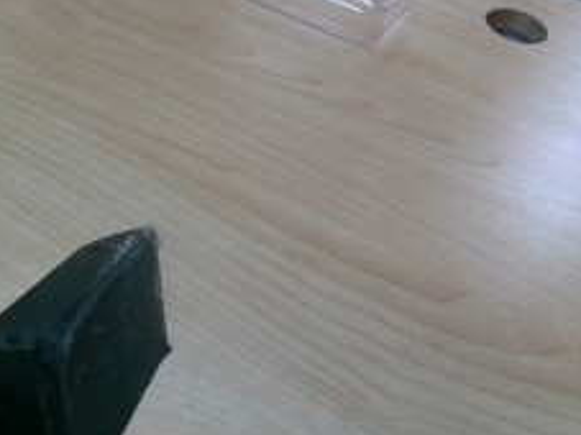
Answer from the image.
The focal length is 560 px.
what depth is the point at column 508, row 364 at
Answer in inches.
Around 9.7 in

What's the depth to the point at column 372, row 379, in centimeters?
Around 24.0 cm

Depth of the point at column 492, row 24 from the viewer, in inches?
Around 18.1 in

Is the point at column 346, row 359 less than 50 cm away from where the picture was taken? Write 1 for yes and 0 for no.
1

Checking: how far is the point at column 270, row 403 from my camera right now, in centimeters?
Around 23.3 cm

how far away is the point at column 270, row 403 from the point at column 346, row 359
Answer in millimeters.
Around 39 mm

